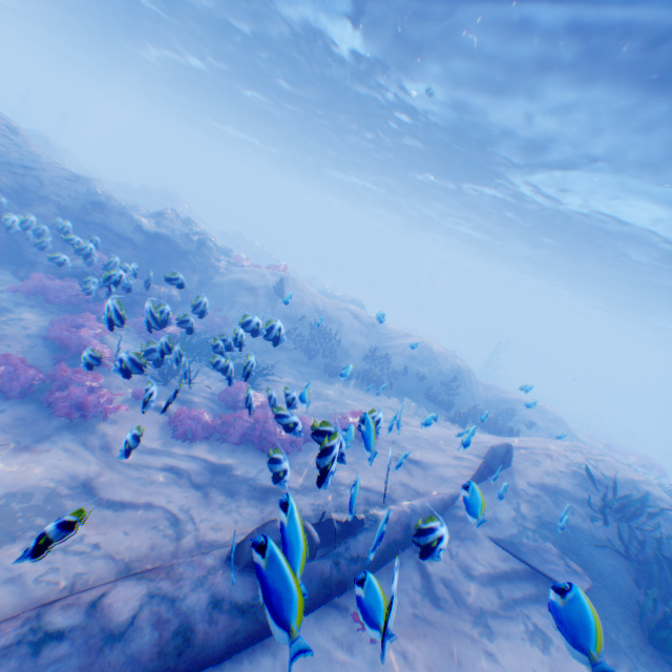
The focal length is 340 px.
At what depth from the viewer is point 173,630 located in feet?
13.9

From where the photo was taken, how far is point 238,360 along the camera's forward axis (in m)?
14.0

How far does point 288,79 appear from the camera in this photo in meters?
17.9

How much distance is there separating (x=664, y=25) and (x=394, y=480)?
11.8 meters

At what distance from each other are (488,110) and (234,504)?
15782 mm

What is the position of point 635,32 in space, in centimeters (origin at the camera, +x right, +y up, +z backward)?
(687, 696, -770)

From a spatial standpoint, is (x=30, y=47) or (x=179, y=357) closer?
(x=179, y=357)

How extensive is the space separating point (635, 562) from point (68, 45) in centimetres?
5031

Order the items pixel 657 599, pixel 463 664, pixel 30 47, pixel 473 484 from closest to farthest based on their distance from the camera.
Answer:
pixel 473 484, pixel 463 664, pixel 657 599, pixel 30 47

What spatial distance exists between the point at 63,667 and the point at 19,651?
1.63ft

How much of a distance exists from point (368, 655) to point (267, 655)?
1.49 meters

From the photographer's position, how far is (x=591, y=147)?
12.4 m

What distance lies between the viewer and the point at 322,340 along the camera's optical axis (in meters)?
16.3

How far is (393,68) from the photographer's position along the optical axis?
42.7ft

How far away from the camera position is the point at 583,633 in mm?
2496

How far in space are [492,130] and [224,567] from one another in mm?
17339

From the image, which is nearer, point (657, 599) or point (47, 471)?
point (47, 471)

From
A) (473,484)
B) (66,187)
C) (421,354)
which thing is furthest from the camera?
(421,354)

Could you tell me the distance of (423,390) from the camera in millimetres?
15828

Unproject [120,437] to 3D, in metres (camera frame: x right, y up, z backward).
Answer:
(-4.79, -2.25, -7.46)

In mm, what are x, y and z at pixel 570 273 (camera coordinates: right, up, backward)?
(22743, 6055, -32562)

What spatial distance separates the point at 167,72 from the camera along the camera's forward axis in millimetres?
26078

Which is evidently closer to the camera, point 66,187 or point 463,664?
point 463,664
